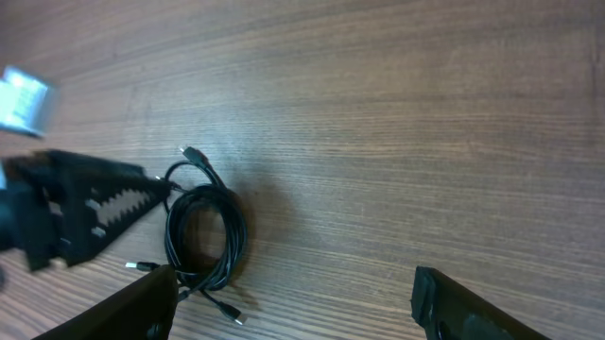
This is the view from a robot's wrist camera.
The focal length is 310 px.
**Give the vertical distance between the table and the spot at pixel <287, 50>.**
0 mm

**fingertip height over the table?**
163 mm

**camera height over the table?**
256 mm

